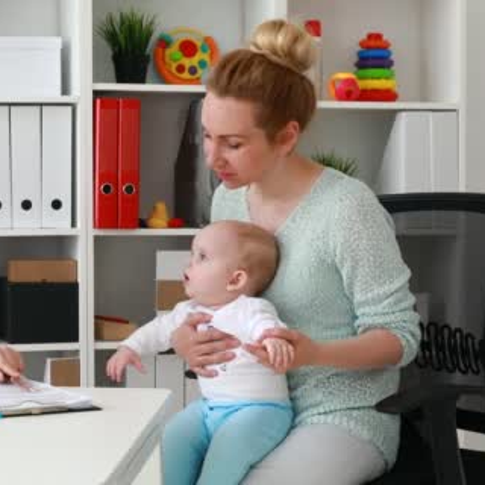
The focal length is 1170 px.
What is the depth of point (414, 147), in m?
3.582
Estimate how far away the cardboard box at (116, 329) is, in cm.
350.0
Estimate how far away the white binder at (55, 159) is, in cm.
342.8
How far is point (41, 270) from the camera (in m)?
3.441
